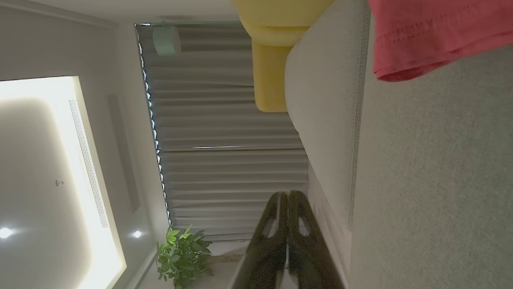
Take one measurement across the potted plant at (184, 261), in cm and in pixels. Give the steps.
Actual size ≈ 57.9 cm
Endpoints: (157, 263), (207, 260)
Apparent size = √((207 − 157)² + (263 − 260)²) = 50 px
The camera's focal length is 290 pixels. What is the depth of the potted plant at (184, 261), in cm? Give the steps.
Depth = focal length × actual size ÷ apparent size = 290 × 57.9 ÷ 50 = 335.8 cm
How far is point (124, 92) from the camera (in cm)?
347.7
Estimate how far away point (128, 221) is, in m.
3.586
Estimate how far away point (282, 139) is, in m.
3.796
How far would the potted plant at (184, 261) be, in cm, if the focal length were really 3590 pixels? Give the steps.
Depth = focal length × actual size ÷ apparent size = 3590 × 57.9 ÷ 50 = 4157.2 cm
